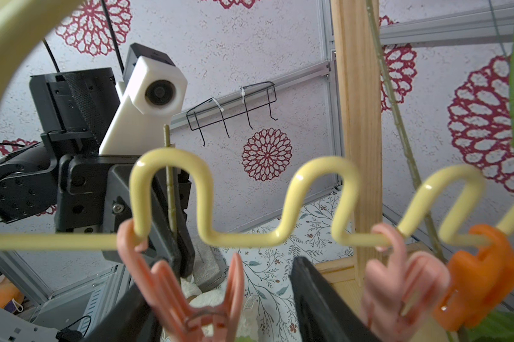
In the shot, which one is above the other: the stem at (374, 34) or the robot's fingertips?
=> The stem at (374, 34) appears above the robot's fingertips in the shot.
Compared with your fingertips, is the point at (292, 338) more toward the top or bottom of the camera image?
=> The point at (292, 338) is nearer the bottom of the camera image than the fingertips.
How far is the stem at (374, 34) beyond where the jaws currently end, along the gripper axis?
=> Around 8.9 in forward.
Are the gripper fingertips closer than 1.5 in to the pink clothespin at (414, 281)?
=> Nope
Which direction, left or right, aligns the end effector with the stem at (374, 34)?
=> The answer is right.
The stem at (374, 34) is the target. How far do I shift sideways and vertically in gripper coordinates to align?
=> It's 6.8 in right and 3.5 in up.
